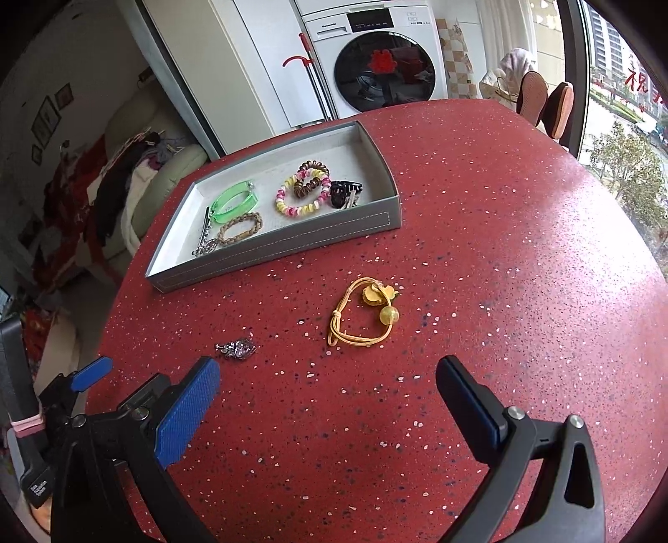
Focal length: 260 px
> Range to the surface at [132, 336] in centimetres? Digits only.
26.0
> Depth check: which is nearer the camera, the surface at [330, 247] or the surface at [169, 252]?
surface at [330, 247]
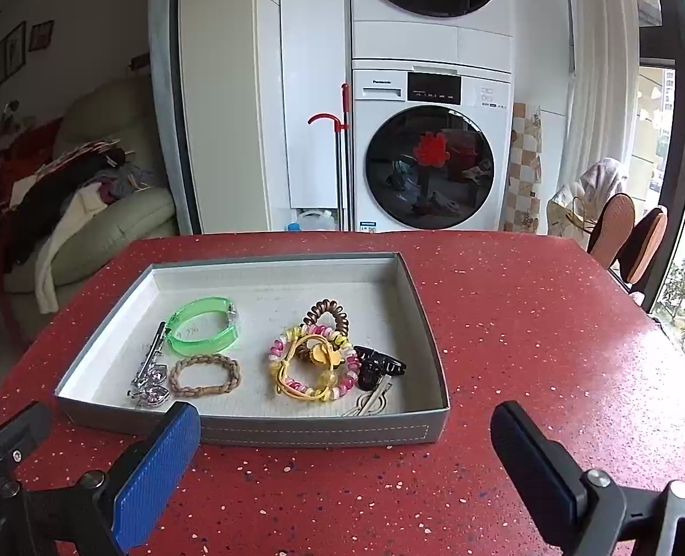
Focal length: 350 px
> Range to the surface at [402, 248] in centimetres? Digits only.
45.7
> Depth check: which is nearer the camera, the surface at [615, 235] or the surface at [317, 219]?
surface at [615, 235]
